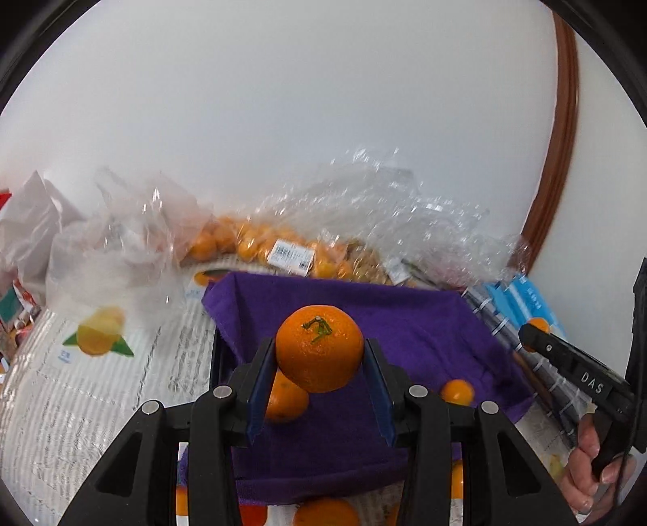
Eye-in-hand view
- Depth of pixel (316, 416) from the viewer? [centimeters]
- 17.6 centimetres
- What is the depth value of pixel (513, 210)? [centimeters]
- 48.7 centimetres
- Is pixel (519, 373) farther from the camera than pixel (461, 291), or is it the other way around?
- Pixel (461, 291)
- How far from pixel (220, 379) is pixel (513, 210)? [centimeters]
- 71.6 centimetres
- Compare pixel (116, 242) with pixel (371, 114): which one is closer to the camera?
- Pixel (116, 242)
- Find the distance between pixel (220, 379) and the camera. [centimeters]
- 15.3 centimetres
